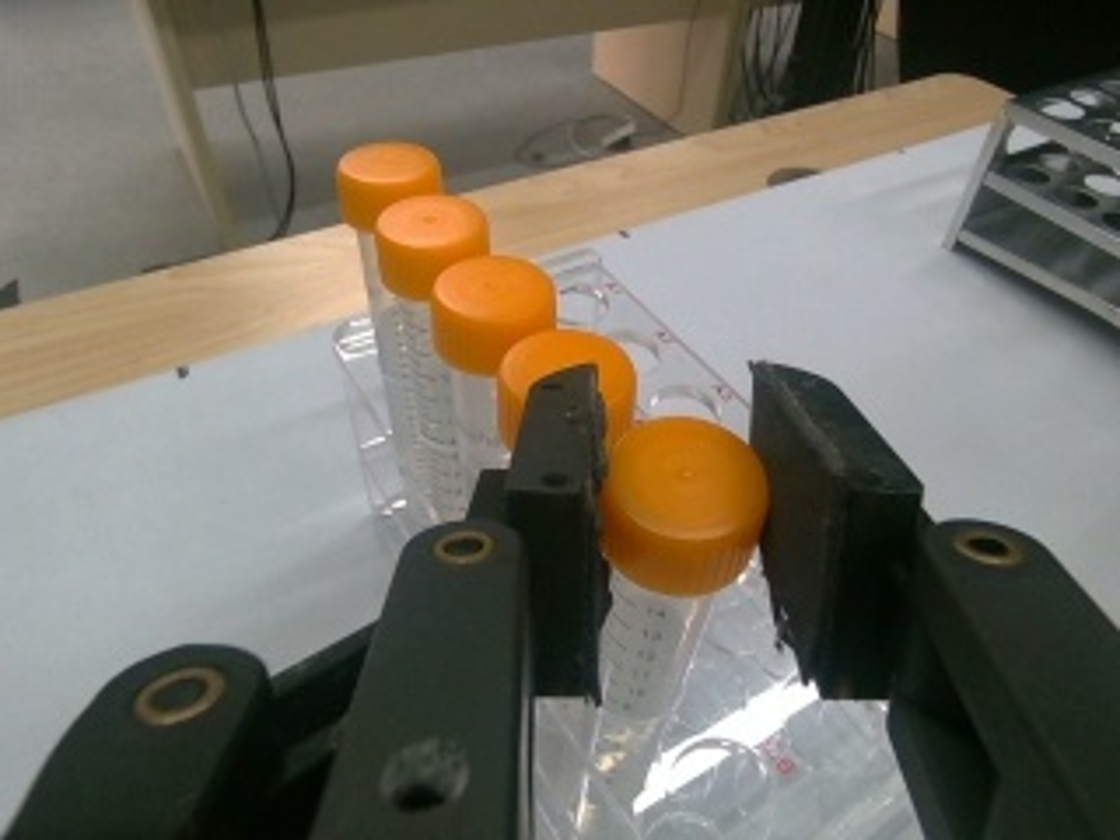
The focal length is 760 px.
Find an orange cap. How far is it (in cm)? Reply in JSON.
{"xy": [684, 502], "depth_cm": 8.6}
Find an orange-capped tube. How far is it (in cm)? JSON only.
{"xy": [554, 351], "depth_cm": 10.1}
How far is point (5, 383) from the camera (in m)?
0.299
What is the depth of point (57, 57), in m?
2.192
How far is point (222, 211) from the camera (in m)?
1.455
